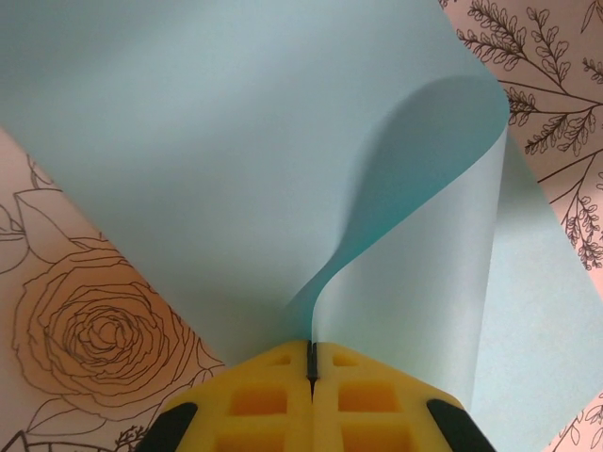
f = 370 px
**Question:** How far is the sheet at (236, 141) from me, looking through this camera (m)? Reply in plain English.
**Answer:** Close to 0.084 m.

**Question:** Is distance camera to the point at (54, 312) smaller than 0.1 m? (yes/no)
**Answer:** Yes.

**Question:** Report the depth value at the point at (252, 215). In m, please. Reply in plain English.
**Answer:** That's 0.087 m.

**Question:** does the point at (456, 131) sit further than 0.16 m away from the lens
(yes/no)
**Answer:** No.

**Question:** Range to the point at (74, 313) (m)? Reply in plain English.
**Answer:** Maybe 0.081 m.

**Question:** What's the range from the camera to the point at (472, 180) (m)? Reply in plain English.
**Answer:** Close to 0.097 m.

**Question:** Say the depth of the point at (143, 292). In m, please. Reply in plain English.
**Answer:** Looks like 0.084 m.

